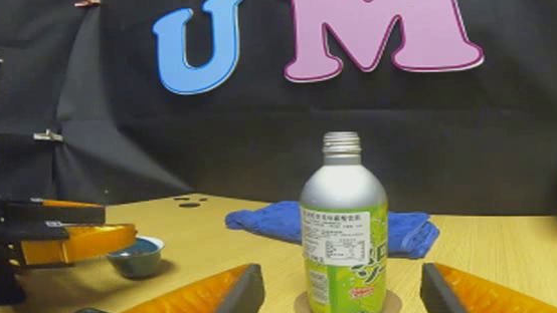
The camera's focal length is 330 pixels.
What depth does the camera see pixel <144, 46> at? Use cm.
85.7 cm or so.
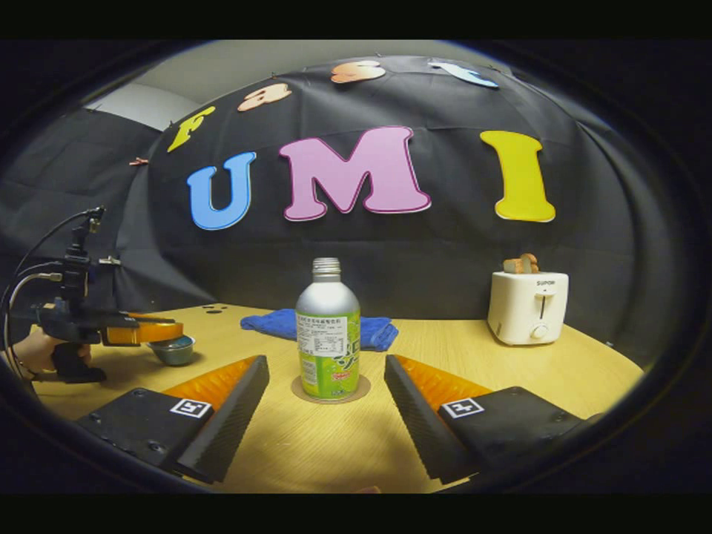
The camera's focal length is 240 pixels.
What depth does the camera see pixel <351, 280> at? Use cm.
59.6 cm or so.
